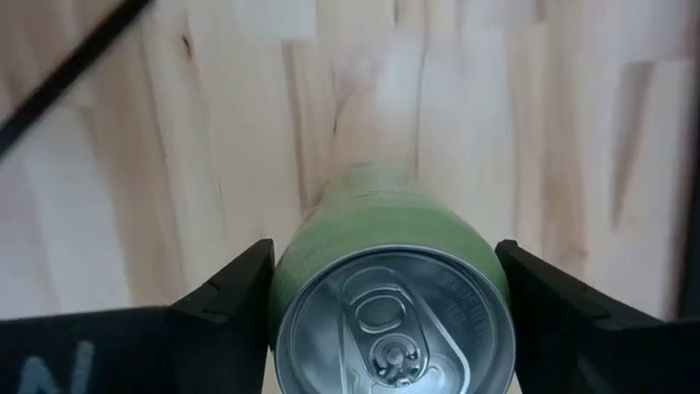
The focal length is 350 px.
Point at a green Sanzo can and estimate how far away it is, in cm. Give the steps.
Position in the image: (389, 316)
Opposite edges: (273, 279), (505, 279)
Apparent size = 505 - 273 = 232 px
Physical size ≈ 5.5 cm
Distance = focal length * physical size / apparent size = 350 * 5.5 / 232 = 8.3 cm
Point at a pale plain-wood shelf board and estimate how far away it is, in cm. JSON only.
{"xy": [521, 97], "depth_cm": 20.1}
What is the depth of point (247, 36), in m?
0.191
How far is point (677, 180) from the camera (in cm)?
21.0
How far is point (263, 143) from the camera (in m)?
0.198
